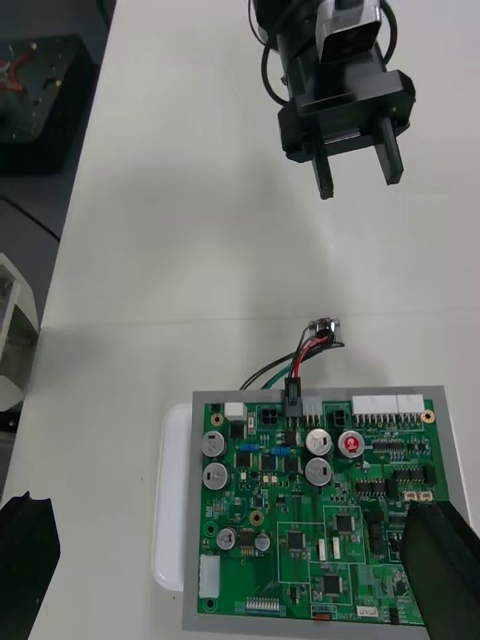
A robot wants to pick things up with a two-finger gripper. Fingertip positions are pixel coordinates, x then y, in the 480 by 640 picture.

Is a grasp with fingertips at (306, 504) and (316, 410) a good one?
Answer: Yes

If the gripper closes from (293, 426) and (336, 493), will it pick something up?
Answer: Yes

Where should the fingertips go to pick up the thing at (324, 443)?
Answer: [[314, 416], [321, 500]]

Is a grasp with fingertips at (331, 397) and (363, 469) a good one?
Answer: Yes

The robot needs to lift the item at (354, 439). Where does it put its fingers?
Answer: [[322, 396], [366, 474]]

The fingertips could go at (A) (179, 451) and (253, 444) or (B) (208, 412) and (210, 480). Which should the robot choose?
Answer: A

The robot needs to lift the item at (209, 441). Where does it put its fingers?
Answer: [[194, 440], [239, 445]]

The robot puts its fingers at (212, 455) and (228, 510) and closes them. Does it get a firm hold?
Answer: No

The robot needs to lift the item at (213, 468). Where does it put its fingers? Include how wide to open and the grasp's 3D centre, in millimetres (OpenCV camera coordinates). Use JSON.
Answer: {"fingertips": [[191, 488], [247, 463]], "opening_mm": 44, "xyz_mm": [-11, 112, 283]}

